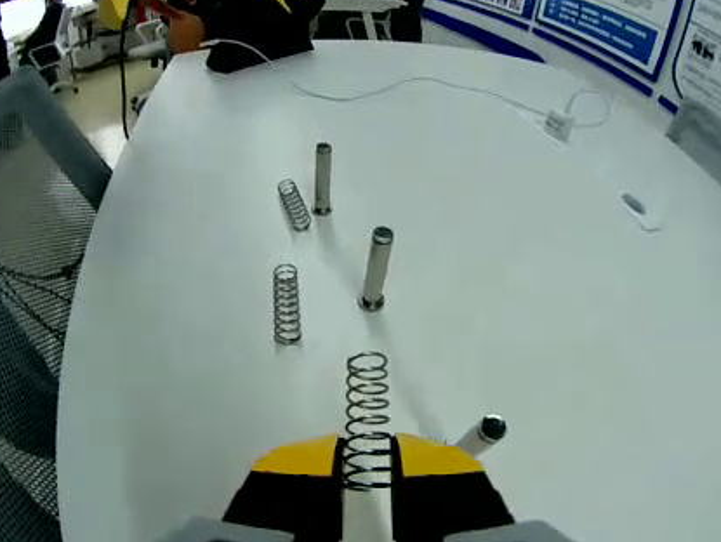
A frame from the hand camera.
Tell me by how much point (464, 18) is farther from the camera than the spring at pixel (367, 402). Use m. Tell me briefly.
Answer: Roughly 2.772 m.
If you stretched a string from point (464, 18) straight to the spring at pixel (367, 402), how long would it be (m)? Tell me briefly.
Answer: I'd say 3.957 m.
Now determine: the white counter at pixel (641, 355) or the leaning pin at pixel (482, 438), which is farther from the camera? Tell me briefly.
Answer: The white counter, I'd say.
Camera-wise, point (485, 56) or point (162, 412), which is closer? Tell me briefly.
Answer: Point (162, 412), it seems.
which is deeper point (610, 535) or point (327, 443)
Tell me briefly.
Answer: Probably point (610, 535).
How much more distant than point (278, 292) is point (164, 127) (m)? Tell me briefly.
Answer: Close to 0.154 m.
